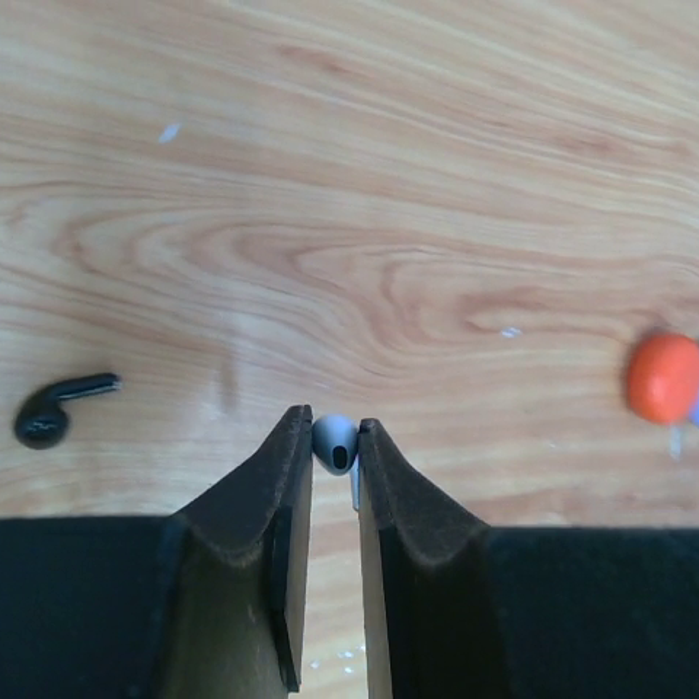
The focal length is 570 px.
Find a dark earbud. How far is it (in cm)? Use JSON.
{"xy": [58, 412], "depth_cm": 16.6}
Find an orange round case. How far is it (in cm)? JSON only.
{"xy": [666, 379], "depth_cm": 28.7}
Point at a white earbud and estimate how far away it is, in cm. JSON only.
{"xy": [335, 441], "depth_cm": 13.8}
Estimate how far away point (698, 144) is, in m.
0.302
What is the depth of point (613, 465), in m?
0.309
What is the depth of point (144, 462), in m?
0.188
